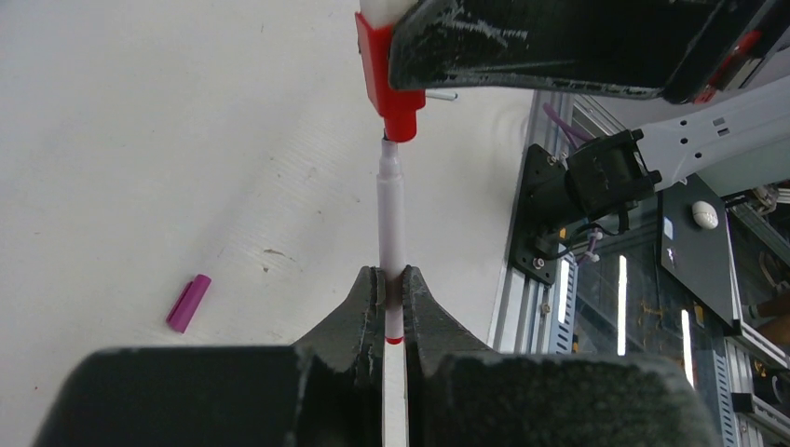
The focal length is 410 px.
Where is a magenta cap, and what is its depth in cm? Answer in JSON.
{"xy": [184, 307], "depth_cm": 28.0}
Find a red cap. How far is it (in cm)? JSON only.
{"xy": [396, 104], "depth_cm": 10.2}
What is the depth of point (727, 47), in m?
0.100
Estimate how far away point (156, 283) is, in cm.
28.2
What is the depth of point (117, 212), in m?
0.284
